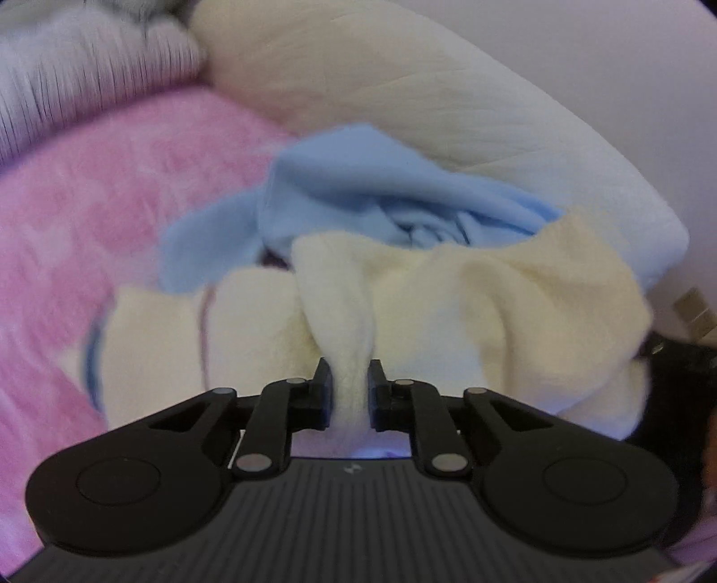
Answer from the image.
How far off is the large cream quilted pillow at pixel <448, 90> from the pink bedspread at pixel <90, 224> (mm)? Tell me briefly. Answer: Roughly 489 millimetres in a straight line.
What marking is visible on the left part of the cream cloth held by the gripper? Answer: The left part of the cream cloth bears narrow dark stripes.
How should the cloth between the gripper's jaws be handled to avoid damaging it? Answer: It should be held with a gentle but secure grip and lifted slowly so that the fabric is neither stretched nor snagged.
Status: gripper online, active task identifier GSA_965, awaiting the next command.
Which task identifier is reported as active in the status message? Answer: The active task identifier is GSA_965.
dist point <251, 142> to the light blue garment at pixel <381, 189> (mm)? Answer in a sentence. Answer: It comes to 263 millimetres.
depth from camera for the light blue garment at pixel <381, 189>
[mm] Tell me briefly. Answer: Depth: 304 millimetres.
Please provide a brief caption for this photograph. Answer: Gripper grasping fabric above a bed
